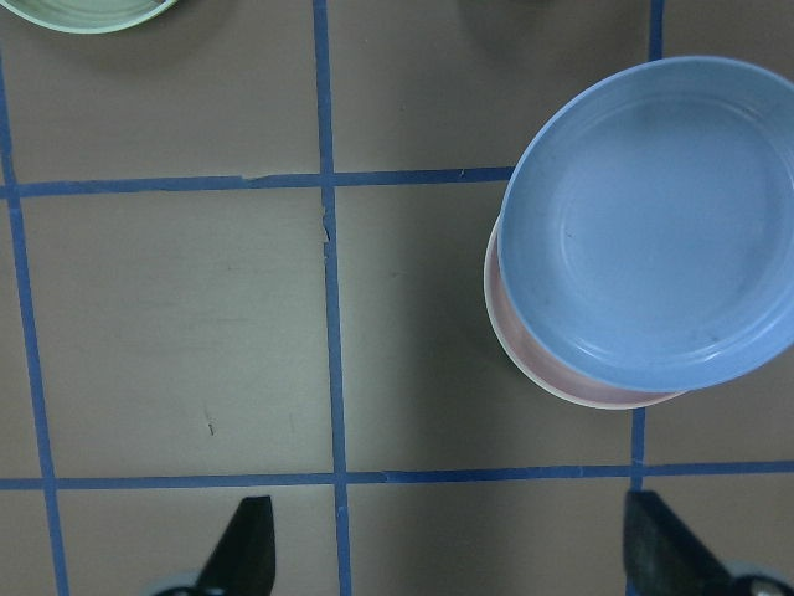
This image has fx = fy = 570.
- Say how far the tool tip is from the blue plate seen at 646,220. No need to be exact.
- ~287 millimetres
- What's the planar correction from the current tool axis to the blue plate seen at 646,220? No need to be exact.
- 150 millimetres to the right, 86 millimetres up
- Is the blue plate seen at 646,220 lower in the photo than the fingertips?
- no
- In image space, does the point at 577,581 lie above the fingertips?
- no
